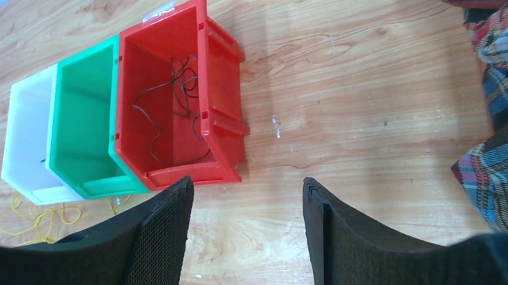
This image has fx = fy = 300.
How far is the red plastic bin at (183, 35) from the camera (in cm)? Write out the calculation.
True size ~ 13.0 cm
Edges: (117, 97), (239, 89)
Apparent size = sqrt((239 - 117)**2 + (97 - 89)**2) = 122 px
Distance = focal length * true size / apparent size = 300 * 13.0 / 122 = 32.0 cm
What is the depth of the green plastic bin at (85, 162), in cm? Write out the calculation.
True size ~ 18.4 cm
Edges: (74, 55), (101, 197)
Apparent size = sqrt((101 - 74)**2 + (197 - 55)**2) = 145 px
Distance = focal length * true size / apparent size = 300 * 18.4 / 145 = 38.1 cm
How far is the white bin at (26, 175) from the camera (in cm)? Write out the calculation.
True size ~ 18.4 cm
Edges: (21, 81), (45, 204)
Apparent size = sqrt((45 - 21)**2 + (204 - 81)**2) = 125 px
Distance = focal length * true size / apparent size = 300 * 18.4 / 125 = 44.2 cm
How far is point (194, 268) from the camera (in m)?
0.334
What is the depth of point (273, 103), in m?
0.319
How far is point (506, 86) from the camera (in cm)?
15.7
